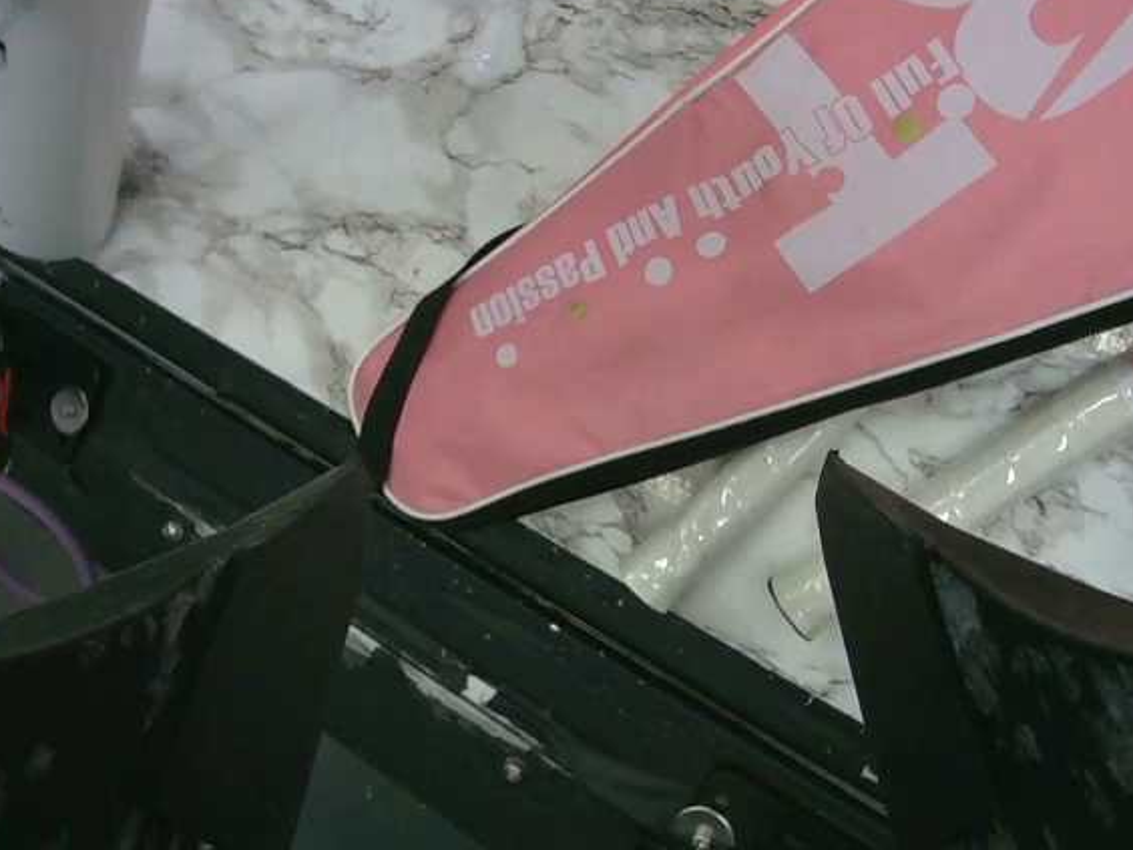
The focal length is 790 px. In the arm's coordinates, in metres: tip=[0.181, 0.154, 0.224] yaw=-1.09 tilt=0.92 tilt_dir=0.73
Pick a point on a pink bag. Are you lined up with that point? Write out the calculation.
Pink bag: pixel (907, 205)
Spot straight below the gripper: (746, 423)
Error right in the image ≈ 0.063 m
Error up in the image ≈ 0.082 m
Image right, in the arm's axes = (cos(yaw), sin(yaw)) = (cos(-1.09), sin(-1.09)) = (0.462, -0.887)
Image up, in the arm's axes = (-sin(yaw), cos(yaw)) = (0.887, 0.462)
Move = error right * image right + error up * image up = 0.063 * (0.462, -0.887) + 0.082 * (0.887, 0.462) = (0.102, -0.018) m
Goal = tip + move = (0.181, 0.154) + (0.102, -0.018) = (0.283, 0.136) m
Length of the move = sqrt(0.102^2 + (-0.018)^2) = 0.104 m
Lined up (within 0.02 m)? 0.104 >= 0.02, so no
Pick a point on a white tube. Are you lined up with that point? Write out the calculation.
White tube: pixel (754, 479)
Spot straight below the gripper: (746, 423)
Error right in the image ≈ 0.001 m
Error up in the image ≈ -0.024 m
Image right, in the arm's axes = (cos(yaw), sin(yaw)) = (cos(-1.09), sin(-1.09)) = (0.462, -0.887)
Image up, in the arm's axes = (-sin(yaw), cos(yaw)) = (0.887, 0.462)
Move = error right * image right + error up * image up = 0.001 * (0.462, -0.887) + (-0.024) * (0.887, 0.462) = (-0.021, -0.012) m
Goal = tip + move = (0.181, 0.154) + (-0.021, -0.012) = (0.160, 0.142) m
Length of the move = sqrt((-0.021)^2 + (-0.012)^2) = 0.024 m
Lined up (within 0.02 m)? 0.024 >= 0.02, so no
